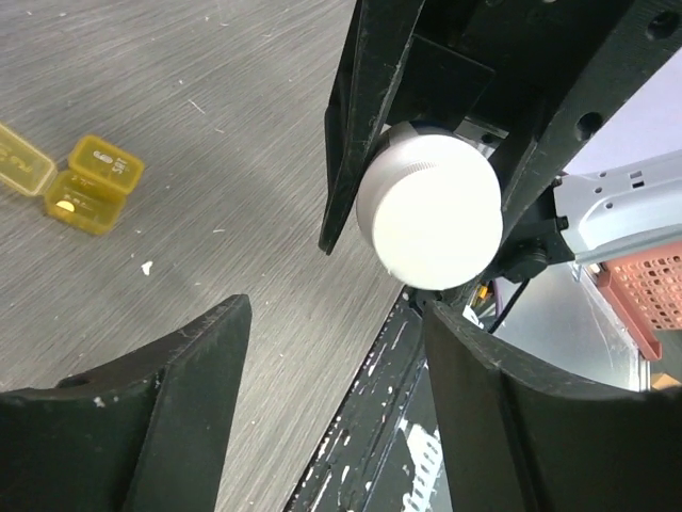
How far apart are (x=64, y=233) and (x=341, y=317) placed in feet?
0.748

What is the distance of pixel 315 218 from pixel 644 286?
2.394ft

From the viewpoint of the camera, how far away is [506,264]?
0.422 metres

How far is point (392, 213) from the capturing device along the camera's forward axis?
0.397 ft

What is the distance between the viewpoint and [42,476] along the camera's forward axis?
0.162 feet

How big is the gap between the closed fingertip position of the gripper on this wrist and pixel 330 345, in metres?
0.231

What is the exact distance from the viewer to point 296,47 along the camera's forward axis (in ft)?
1.521

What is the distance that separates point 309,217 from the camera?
401 mm

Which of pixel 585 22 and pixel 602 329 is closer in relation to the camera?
pixel 585 22

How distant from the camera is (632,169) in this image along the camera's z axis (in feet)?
1.199

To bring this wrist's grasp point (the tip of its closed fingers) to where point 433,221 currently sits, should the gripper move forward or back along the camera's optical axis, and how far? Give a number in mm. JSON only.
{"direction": "back", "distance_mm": 28}

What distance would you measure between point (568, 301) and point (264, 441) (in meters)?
0.584

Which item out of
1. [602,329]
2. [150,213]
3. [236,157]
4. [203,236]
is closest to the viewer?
[150,213]

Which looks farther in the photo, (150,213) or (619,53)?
(150,213)

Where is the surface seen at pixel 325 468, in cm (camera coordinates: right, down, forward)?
(-1.3, 16.9, 33.2)

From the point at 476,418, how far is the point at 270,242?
0.294m

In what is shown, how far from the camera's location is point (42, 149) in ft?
0.902

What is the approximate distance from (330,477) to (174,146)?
294 mm

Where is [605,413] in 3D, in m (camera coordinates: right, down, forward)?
(0.030, 0.018, 0.047)

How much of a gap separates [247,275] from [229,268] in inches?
0.65

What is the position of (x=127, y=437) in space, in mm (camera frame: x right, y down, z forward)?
(-32, 27, 62)

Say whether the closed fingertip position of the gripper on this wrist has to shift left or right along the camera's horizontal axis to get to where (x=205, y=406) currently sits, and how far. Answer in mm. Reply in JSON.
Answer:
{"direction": "left", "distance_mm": 30}

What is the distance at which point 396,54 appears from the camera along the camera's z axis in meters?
0.138

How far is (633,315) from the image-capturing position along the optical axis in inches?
32.21

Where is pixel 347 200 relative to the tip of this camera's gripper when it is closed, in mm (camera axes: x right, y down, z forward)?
(5, -38, 6)

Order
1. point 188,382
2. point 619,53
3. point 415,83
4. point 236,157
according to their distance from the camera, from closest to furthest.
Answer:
point 188,382 → point 619,53 → point 415,83 → point 236,157

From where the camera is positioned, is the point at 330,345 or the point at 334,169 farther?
the point at 330,345
